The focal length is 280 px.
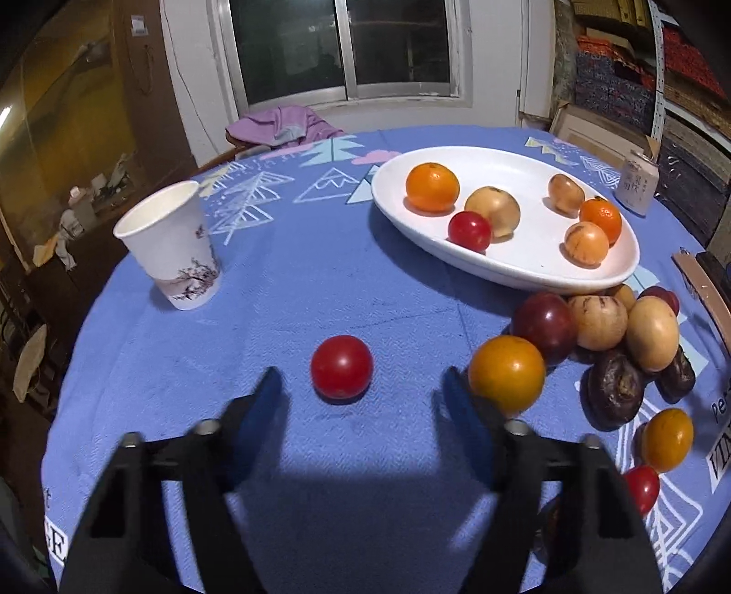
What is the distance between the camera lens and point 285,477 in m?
0.107

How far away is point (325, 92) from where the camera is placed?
1.070 metres

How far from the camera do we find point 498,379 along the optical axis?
10.2cm

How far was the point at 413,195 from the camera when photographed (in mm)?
221

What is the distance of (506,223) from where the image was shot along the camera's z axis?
0.183 m

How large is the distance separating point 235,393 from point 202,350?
0.151 ft

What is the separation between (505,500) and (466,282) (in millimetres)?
153

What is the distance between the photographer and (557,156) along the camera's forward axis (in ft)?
1.222

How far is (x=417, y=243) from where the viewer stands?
0.590ft

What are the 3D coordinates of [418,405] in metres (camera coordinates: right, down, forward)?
(0.028, 0.051, 0.129)

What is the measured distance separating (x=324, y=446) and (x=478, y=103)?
153.5cm

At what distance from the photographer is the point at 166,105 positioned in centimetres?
74.5

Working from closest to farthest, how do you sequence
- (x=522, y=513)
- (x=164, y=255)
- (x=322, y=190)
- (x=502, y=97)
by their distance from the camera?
(x=522, y=513), (x=164, y=255), (x=322, y=190), (x=502, y=97)

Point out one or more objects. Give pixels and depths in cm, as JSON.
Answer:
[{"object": "paper cup", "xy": [171, 246], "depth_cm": 15.2}, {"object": "white plate", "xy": [525, 269], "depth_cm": 13.1}, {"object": "orange-yellow fruit", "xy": [507, 374], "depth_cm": 10.0}, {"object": "red tomato", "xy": [341, 372], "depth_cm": 11.8}]

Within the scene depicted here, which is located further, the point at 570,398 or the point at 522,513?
the point at 570,398

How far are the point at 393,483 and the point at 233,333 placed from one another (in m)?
0.132

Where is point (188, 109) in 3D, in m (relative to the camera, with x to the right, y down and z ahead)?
(-0.781, -0.870, 0.871)
